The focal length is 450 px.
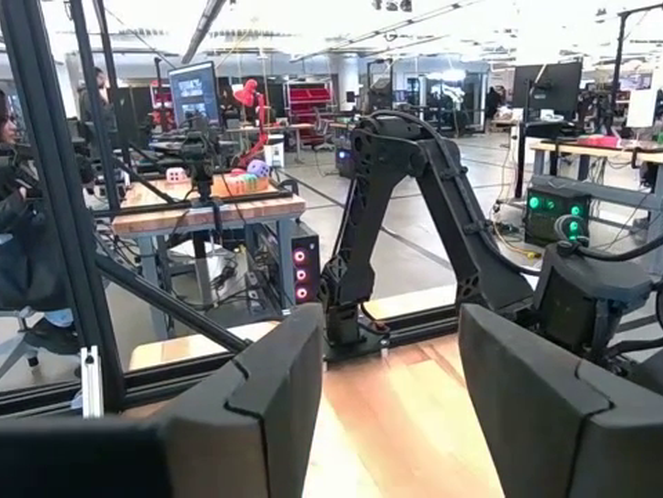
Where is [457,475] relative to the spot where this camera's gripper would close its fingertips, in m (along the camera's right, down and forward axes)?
(0.128, 0.240, 0.396)

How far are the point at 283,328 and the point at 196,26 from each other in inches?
221.25

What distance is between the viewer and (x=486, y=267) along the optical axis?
0.46m

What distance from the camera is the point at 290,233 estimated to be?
2077 mm

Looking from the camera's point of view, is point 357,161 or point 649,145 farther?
point 649,145

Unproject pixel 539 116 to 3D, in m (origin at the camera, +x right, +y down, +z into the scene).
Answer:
(1.920, -1.216, 4.025)

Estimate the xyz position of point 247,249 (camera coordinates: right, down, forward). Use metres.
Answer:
(-0.564, 0.004, 3.104)

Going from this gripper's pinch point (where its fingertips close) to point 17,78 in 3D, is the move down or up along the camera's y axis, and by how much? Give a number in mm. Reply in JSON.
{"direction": "up", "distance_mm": 209}

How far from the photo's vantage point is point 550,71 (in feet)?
12.61

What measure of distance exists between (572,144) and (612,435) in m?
3.86

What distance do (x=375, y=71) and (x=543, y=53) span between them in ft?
6.49

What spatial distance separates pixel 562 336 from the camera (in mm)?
387

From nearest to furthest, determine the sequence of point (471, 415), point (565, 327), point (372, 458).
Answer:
point (565, 327) → point (372, 458) → point (471, 415)

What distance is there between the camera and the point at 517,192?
429.7 centimetres

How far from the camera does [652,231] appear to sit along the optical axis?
3068 millimetres

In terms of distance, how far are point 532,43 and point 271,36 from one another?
2.98m

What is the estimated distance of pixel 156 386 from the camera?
0.69 metres

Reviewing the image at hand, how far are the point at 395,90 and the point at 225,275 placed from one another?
12.384ft

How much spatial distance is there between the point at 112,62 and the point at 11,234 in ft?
3.68

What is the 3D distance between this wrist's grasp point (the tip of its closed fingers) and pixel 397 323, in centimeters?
73.2

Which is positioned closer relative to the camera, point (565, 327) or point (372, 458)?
point (565, 327)

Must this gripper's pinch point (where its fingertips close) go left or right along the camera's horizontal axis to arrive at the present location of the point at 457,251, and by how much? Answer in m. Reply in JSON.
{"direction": "right", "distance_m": 0.121}

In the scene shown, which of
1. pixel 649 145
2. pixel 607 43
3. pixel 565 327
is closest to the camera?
pixel 565 327

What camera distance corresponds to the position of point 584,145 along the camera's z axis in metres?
3.28

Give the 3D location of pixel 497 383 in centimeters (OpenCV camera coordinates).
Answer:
(3.2, 2.6, 8.4)

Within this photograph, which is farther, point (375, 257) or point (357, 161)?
point (375, 257)

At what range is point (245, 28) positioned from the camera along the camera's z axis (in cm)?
519.5
